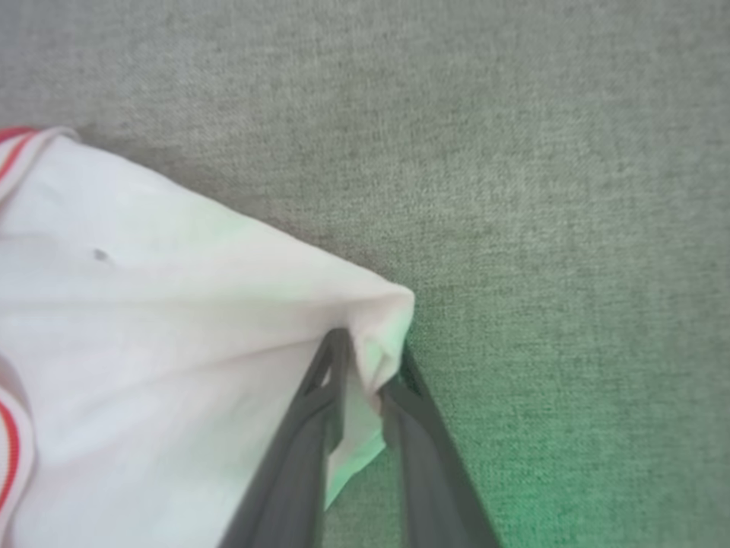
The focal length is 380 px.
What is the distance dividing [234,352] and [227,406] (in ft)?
0.046

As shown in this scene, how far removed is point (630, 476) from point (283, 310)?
9.3cm

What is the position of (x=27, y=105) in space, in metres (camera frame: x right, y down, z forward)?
(-0.104, -0.052, 0.114)

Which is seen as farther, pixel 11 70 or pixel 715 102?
pixel 11 70

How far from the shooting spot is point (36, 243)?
9.7 centimetres

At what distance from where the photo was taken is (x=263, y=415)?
0.297 feet

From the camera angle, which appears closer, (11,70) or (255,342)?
(255,342)

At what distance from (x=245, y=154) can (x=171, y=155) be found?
0.022m

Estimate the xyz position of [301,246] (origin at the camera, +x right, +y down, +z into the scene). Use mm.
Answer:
(-15, -7, 91)

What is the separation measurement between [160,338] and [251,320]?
0.083 ft

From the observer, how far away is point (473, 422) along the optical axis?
0.298 feet

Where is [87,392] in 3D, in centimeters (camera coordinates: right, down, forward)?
(-7.5, 3.2, 9.6)

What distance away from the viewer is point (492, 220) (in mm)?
93

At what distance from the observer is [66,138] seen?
0.332 feet

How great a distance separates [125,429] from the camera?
0.309ft

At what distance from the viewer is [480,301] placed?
0.303 ft

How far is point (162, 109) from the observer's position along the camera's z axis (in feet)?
0.350

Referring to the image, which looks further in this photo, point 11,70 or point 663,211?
point 11,70

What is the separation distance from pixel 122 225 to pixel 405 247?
0.235 ft

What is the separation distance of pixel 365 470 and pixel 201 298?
0.061 m

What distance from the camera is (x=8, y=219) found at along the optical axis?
99 mm
